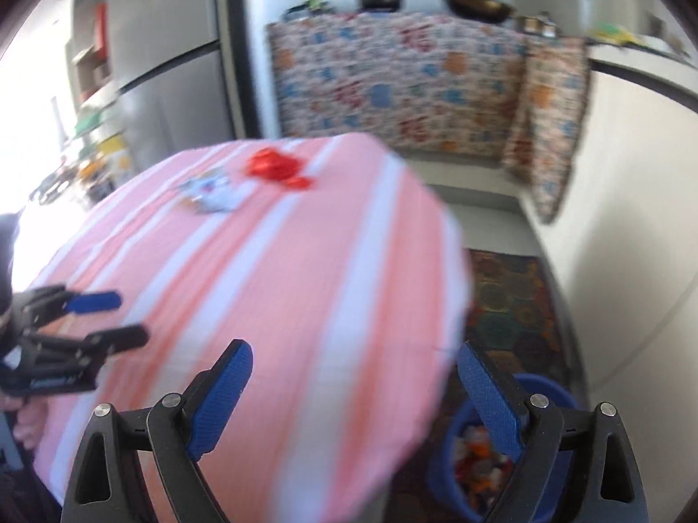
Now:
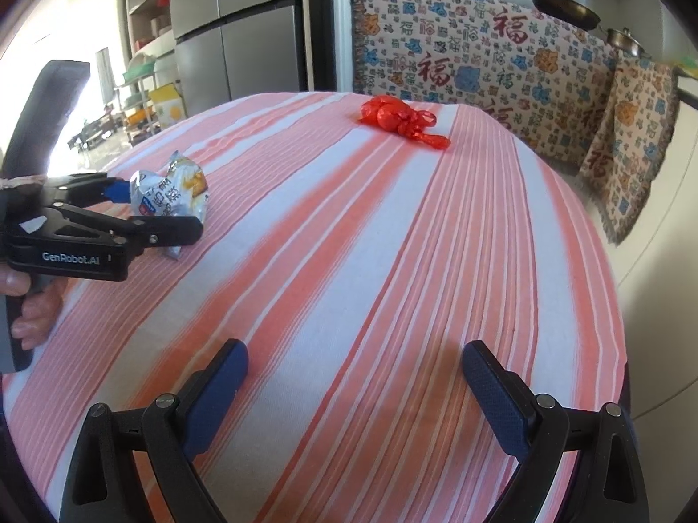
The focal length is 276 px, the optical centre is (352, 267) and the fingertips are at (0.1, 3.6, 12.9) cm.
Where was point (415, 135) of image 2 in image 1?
[288, 181]
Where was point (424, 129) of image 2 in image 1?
[296, 173]
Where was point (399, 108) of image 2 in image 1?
[274, 158]
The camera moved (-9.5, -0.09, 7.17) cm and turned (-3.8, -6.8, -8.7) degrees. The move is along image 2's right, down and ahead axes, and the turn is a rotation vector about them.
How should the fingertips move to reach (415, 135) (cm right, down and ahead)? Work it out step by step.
Same point in image 1: (288, 181)
Lens distortion: too large to triangulate
Depth: about 26.8 cm
Right of the camera: about 6.8 cm
Down from the camera: about -14.3 cm
Offset = (right, down, depth) - fingertips = (6.8, -14.3, 26.8) - (0.1, 3.6, 12.9) = (6.7, -17.9, 13.9) cm
Between the fingers? no
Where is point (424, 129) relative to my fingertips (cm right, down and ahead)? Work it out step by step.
Same point in image 1: (296, 173)
Lens distortion: too large to triangulate
Depth: about 27.1 cm
Right of the camera: about 7.9 cm
Down from the camera: about -15.3 cm
Offset = (right, down, depth) - fingertips = (7.9, -15.3, 27.1) - (0.1, 3.6, 12.9) = (7.8, -18.9, 14.2) cm
Between the fingers? no
